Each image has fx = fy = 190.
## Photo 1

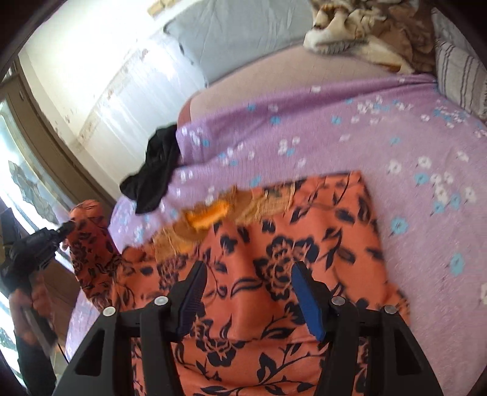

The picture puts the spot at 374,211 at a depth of 17.9 centimeters.
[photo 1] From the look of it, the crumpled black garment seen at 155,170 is 56.1 centimeters from the camera.
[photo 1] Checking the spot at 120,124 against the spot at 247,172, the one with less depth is the spot at 247,172.
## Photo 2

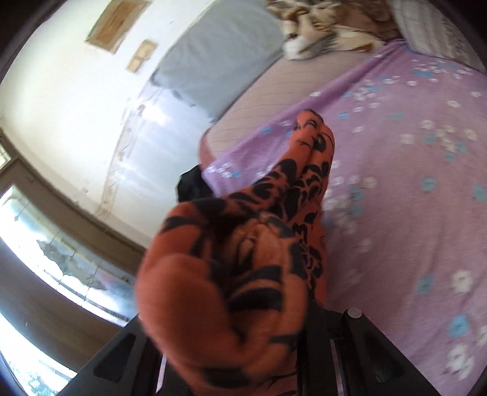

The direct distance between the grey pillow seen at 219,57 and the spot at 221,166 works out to 41.1 centimeters.
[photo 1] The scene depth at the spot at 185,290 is 8.5 centimeters.
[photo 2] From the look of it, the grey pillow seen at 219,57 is 48.3 centimeters from the camera.
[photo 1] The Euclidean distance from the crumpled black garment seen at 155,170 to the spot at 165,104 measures 41.0 centimeters.
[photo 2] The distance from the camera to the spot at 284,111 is 44.9 centimeters.
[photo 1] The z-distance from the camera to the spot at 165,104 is 71.1 centimeters.
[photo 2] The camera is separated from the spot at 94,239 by 92.9 centimeters.
